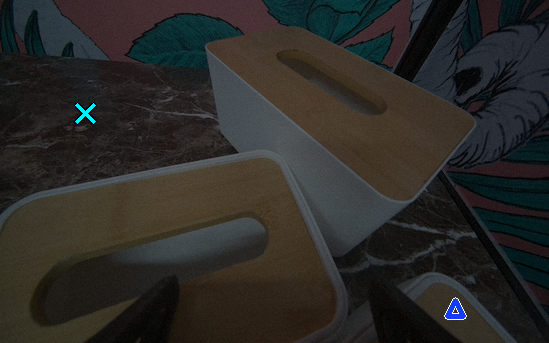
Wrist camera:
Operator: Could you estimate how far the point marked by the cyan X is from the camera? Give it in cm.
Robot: 25.5 centimetres.
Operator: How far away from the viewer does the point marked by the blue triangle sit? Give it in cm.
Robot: 10.4 centimetres.
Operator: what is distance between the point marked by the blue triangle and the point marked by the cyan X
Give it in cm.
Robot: 40.5 centimetres.
